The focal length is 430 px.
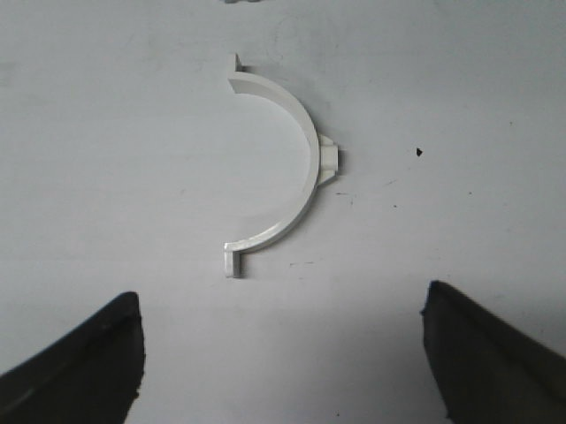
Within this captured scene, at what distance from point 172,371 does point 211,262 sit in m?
0.072

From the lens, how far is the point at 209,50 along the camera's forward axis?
0.325 meters

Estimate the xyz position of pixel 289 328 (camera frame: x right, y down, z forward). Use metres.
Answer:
(0.006, 0.080, 0.276)

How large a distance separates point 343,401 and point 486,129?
0.195m

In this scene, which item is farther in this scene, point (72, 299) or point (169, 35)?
point (169, 35)

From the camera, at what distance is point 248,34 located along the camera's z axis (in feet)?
1.062

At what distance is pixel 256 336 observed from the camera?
277mm

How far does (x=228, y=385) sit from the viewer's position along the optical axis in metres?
0.273

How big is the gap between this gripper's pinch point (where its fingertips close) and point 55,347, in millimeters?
57

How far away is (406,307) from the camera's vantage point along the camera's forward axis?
0.270 m

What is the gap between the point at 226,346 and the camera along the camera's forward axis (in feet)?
0.912

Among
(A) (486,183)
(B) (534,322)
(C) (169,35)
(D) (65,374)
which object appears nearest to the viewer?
(D) (65,374)

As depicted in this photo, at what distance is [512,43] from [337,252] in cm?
18.6

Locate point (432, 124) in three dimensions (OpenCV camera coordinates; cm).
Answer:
(10.2, -5.2, 29.3)

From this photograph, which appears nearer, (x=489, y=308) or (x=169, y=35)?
(x=489, y=308)

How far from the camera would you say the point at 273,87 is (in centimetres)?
29.0

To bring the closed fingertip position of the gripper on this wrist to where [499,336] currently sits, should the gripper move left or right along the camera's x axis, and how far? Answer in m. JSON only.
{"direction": "right", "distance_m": 0.040}

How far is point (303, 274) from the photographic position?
28.2 cm

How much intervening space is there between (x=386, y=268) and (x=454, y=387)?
17.9cm

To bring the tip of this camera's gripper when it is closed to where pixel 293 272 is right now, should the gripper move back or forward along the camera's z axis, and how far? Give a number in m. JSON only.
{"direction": "forward", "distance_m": 0.167}

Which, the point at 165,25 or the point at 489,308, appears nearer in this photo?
the point at 489,308

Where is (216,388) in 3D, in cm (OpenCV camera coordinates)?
(-4.0, 11.6, 27.3)

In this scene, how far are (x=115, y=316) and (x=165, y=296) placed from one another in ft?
0.654

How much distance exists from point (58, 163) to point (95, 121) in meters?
0.041

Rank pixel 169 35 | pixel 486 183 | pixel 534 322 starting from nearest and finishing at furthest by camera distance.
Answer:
pixel 534 322 < pixel 486 183 < pixel 169 35

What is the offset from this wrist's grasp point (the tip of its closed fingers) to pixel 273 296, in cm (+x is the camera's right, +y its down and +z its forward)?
(-0.7, 2.9, 16.5)

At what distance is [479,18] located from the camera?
0.305 m
